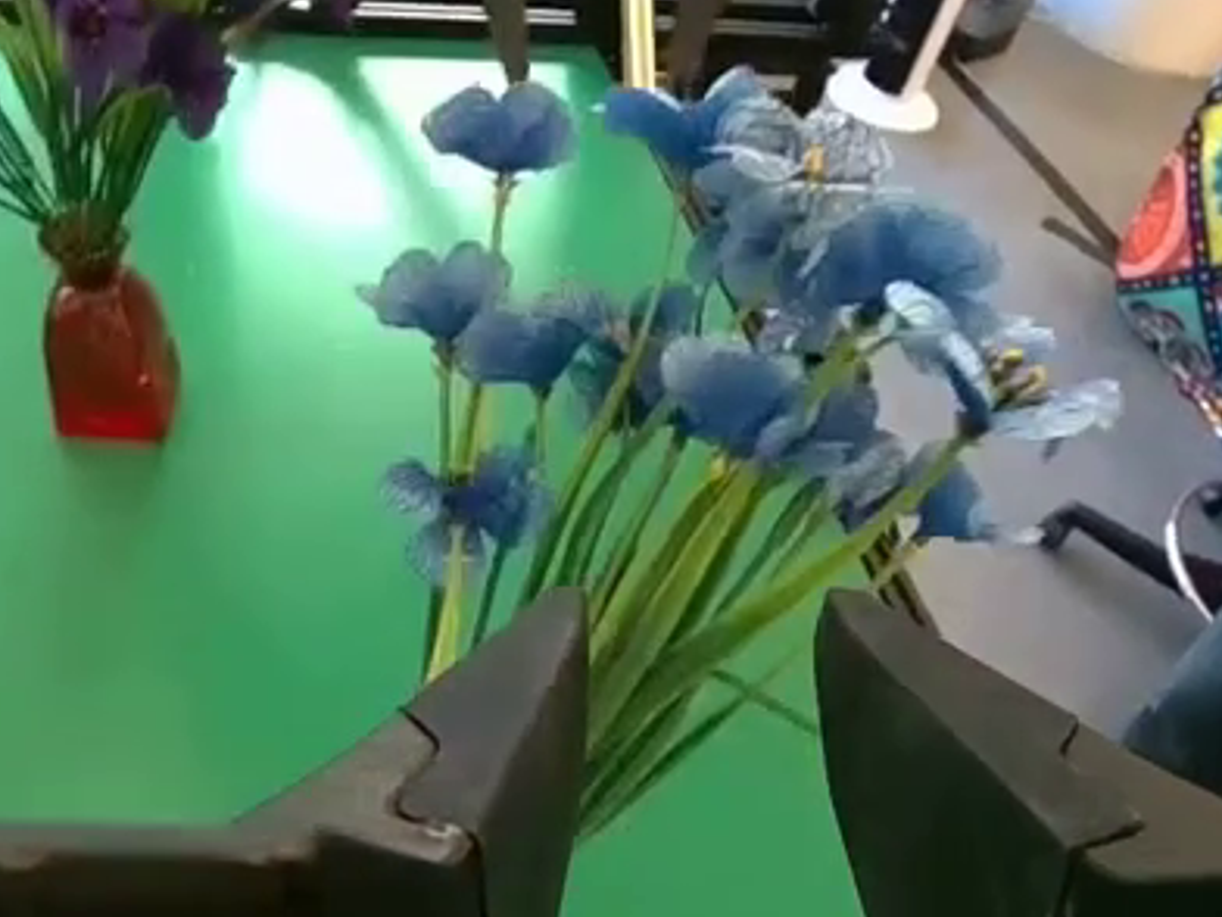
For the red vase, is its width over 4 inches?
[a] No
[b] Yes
[a]
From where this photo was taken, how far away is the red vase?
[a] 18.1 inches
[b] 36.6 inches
[a]
